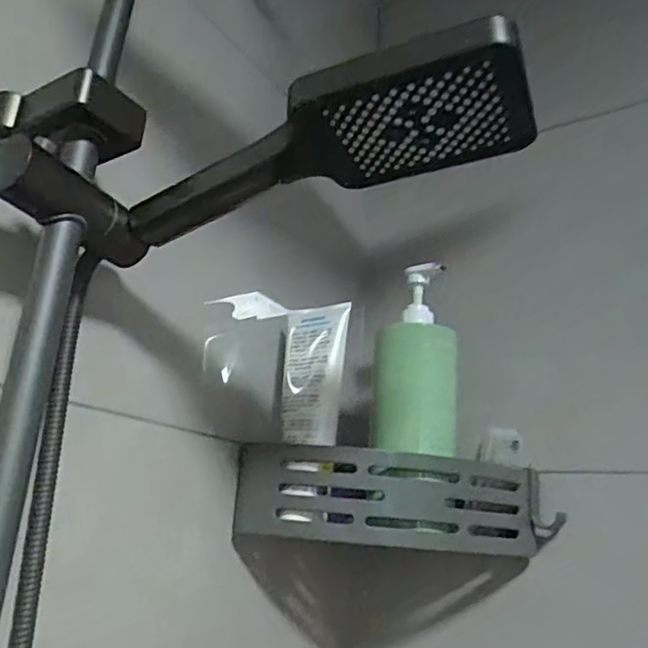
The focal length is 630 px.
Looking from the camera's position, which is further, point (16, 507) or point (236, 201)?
point (236, 201)

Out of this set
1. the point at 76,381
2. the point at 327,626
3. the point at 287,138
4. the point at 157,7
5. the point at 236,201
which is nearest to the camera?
the point at 287,138

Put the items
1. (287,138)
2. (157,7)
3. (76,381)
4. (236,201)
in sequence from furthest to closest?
(157,7)
(76,381)
(236,201)
(287,138)

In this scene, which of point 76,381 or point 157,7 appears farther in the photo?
point 157,7

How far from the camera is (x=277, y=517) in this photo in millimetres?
552

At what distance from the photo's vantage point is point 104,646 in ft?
1.71

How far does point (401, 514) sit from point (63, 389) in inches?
11.85

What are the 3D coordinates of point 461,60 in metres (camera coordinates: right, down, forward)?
(0.071, -0.135, 0.323)

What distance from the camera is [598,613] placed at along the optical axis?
30.61 inches

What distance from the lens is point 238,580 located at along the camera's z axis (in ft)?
1.89

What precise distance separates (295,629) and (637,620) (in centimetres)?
41.7

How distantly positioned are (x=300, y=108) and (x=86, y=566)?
41.4 cm

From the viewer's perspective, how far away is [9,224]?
1.391ft

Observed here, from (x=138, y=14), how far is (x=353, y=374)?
469 mm

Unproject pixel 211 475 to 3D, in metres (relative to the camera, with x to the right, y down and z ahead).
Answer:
(-0.101, 0.137, 0.564)

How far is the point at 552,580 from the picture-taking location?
80.9 centimetres

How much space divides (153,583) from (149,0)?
0.52m

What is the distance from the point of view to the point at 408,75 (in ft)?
1.09

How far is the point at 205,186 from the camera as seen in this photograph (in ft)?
1.35

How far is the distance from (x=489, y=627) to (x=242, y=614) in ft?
1.53

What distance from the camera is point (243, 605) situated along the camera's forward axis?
580 mm

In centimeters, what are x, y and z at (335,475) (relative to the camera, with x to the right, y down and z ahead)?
(1.1, 13.6, 56.3)

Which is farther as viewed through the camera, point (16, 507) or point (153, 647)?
point (153, 647)
